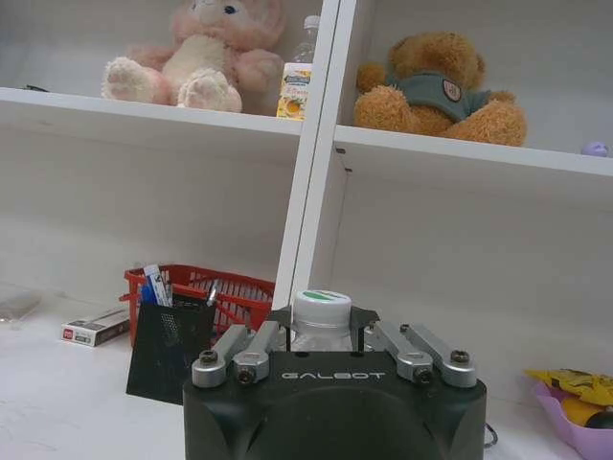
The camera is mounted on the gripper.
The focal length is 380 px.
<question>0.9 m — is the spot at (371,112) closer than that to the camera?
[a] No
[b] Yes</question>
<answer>[b] Yes</answer>
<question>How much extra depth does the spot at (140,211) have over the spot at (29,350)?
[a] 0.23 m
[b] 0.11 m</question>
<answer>[a] 0.23 m</answer>
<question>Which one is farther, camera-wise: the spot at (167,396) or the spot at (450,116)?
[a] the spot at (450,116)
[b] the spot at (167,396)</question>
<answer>[a] the spot at (450,116)</answer>
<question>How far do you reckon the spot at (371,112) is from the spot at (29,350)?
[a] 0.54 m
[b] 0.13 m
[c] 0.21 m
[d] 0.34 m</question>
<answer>[a] 0.54 m</answer>
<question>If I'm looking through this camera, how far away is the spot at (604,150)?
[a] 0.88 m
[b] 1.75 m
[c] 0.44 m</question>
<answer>[c] 0.44 m</answer>
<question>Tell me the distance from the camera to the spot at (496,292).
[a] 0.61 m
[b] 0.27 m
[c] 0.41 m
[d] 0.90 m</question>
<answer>[a] 0.61 m</answer>
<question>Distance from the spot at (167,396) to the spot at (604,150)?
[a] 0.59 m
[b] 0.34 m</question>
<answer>[a] 0.59 m</answer>
